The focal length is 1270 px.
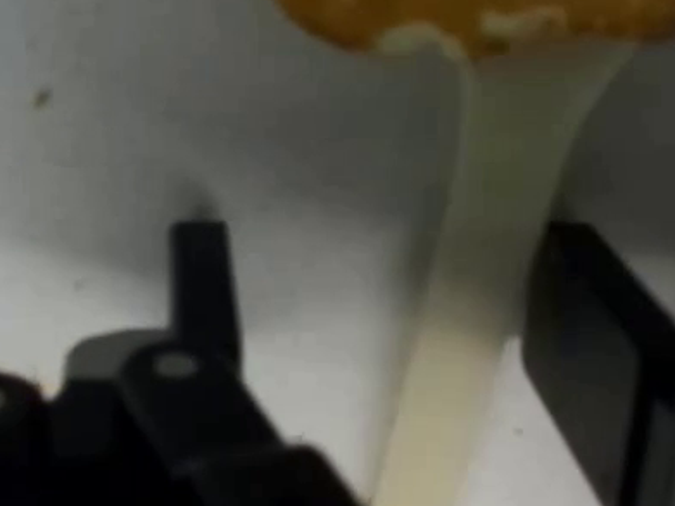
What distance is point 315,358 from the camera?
0.592ft

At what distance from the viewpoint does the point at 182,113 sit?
161 millimetres

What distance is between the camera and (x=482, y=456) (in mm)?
191

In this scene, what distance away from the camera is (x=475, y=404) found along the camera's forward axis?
0.187 m

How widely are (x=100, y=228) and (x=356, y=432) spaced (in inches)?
1.92

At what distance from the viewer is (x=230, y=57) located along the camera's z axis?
15.8 cm

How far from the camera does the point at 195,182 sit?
166 mm

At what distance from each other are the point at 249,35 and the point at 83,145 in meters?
0.026

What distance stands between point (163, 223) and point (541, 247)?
4.9 cm

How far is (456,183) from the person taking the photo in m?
0.169

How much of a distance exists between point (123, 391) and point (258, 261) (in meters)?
0.054

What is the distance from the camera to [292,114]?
0.163 m

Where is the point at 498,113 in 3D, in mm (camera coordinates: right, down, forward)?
(20, -18, 165)

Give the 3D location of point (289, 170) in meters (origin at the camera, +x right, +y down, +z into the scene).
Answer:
(-0.007, -0.011, 0.167)

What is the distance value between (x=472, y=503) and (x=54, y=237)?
7.5cm

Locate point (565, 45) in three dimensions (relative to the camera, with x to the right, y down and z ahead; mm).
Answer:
(27, -26, 161)

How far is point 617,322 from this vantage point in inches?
5.65
